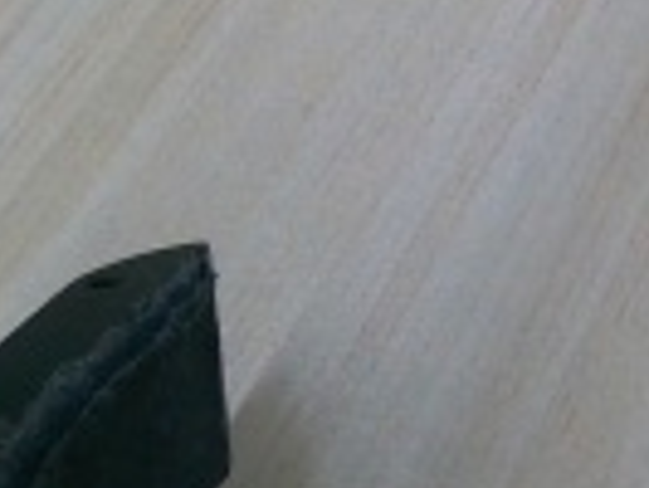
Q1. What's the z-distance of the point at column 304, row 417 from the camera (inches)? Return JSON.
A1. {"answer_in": 4.3}

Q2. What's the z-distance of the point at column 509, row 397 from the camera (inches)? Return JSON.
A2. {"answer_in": 4.2}

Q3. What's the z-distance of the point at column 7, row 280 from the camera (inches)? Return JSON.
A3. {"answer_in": 4.8}

